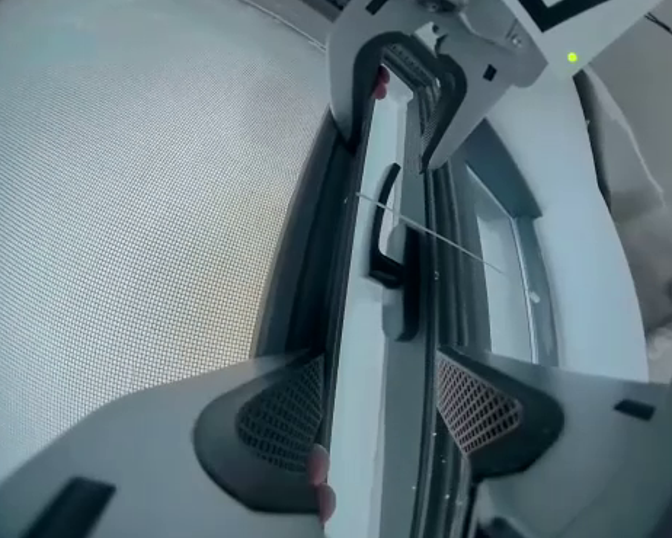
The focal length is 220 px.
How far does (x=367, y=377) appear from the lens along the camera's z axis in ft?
0.634

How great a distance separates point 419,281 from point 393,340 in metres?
0.064

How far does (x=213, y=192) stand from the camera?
16.1 centimetres

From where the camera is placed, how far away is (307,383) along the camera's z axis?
0.285ft

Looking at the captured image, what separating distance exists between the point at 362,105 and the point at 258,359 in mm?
156

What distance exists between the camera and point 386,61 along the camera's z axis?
288 millimetres

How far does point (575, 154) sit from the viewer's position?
360 mm

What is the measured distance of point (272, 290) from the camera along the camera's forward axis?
0.347ft

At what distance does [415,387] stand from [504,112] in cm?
62.0

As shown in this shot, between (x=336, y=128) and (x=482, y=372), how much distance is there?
15.6cm

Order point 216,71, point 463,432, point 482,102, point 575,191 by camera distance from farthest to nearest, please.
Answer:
point 575,191 > point 216,71 > point 482,102 > point 463,432

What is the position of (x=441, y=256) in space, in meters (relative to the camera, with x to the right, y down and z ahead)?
(0.104, -0.011, 0.200)

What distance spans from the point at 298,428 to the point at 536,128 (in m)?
0.736

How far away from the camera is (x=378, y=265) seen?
19.0 cm

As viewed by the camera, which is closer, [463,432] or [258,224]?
[463,432]

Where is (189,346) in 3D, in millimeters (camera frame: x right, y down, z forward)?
(-97, 52, 134)

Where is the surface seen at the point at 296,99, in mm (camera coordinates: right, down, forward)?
(-57, -202, 225)

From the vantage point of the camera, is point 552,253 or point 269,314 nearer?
point 269,314

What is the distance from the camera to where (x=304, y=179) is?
0.120 meters

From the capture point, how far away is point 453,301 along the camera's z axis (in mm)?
181

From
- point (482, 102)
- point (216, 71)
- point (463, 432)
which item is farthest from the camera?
point (216, 71)

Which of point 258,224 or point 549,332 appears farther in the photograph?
point 549,332

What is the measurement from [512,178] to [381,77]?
2.212 feet
